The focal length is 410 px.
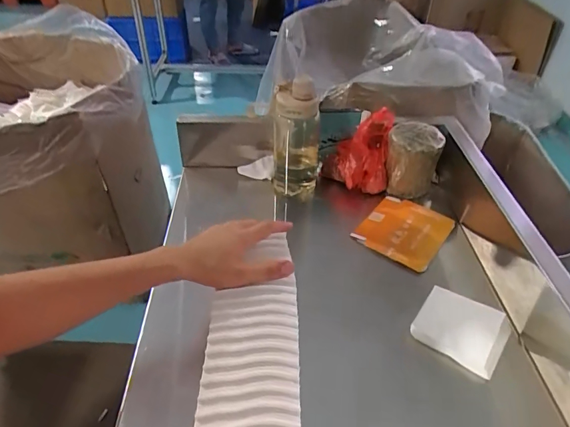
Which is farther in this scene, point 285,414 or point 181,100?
point 181,100

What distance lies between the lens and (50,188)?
4.109 feet

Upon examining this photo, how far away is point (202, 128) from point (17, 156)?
0.629 metres

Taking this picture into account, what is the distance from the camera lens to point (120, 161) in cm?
123.4

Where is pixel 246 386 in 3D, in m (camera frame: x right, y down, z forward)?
(-0.037, 0.165, 0.392)

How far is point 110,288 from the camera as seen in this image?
42.5 cm

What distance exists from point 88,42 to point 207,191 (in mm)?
1092

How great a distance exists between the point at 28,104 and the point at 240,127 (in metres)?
1.084

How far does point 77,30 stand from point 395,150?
4.645ft

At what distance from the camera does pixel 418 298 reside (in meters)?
0.570

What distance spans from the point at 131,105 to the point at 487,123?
92.3cm

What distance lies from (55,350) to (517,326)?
1.391 meters

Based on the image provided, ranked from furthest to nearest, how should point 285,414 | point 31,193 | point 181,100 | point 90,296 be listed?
point 181,100 → point 31,193 → point 90,296 → point 285,414

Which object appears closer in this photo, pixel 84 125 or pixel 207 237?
pixel 207 237

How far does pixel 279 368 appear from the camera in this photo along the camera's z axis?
16.00 inches

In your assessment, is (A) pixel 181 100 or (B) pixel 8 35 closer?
(B) pixel 8 35

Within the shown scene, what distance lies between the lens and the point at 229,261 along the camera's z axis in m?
0.457

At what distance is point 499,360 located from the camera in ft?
1.669

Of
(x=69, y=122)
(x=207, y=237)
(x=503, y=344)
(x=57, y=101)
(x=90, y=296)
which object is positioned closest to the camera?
(x=90, y=296)

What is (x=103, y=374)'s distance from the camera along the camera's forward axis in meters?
1.359

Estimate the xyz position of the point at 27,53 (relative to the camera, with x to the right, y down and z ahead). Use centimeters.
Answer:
(-94.6, -58.8, 151.2)

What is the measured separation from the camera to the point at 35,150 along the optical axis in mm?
1069

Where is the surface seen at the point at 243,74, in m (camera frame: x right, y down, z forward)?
(-0.236, -0.789, 2.338)
